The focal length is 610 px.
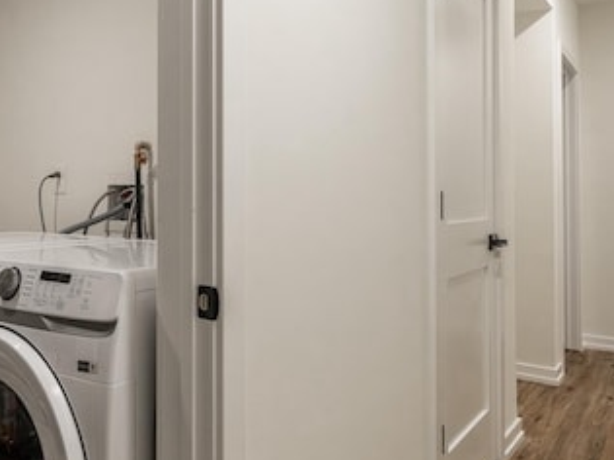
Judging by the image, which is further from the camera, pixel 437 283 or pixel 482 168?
pixel 482 168

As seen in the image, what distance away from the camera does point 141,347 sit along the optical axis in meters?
1.15

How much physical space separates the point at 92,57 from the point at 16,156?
0.68m

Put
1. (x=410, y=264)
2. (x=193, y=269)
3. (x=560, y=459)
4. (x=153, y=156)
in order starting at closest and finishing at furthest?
(x=193, y=269) < (x=410, y=264) < (x=153, y=156) < (x=560, y=459)

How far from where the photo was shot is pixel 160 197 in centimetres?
108

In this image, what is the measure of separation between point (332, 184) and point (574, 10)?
3.87m

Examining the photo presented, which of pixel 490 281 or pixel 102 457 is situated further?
pixel 490 281

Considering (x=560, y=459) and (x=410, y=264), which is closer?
(x=410, y=264)

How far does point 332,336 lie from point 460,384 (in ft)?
3.36

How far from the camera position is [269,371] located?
47.5 inches

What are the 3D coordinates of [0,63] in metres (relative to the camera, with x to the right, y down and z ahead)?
(-1.53, -0.84, 2.84)

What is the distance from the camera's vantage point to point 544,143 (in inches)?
144

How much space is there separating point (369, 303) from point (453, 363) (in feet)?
2.47

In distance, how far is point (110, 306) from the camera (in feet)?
3.68

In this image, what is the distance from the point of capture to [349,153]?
4.90 feet

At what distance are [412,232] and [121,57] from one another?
4.65 feet

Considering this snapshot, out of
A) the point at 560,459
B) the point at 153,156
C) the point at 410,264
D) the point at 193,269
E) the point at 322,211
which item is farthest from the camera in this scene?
the point at 560,459

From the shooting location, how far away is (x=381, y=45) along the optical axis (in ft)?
5.41

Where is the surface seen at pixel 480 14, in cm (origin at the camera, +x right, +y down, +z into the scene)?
(64, -82, 250)

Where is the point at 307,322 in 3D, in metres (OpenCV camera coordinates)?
(-0.01, 0.20, 1.33)

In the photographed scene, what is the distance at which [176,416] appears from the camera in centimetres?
108

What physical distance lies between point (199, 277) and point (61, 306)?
1.06 feet

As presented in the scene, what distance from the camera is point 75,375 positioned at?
3.69 feet
